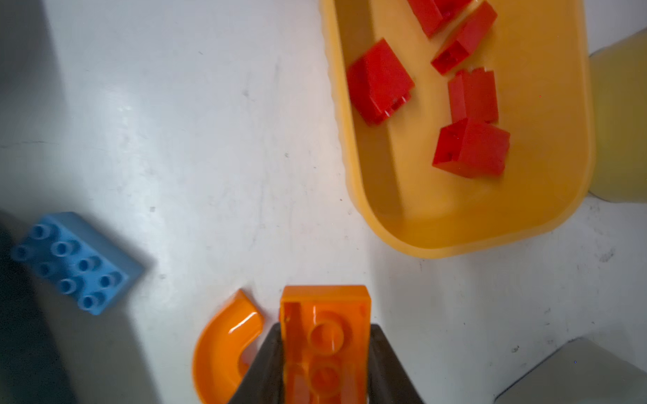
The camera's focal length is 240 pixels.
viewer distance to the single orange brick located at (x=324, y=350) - 0.079 m.
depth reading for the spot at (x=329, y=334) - 0.080 m.
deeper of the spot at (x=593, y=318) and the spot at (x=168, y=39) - The spot at (x=593, y=318).
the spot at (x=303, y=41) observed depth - 0.189 m.
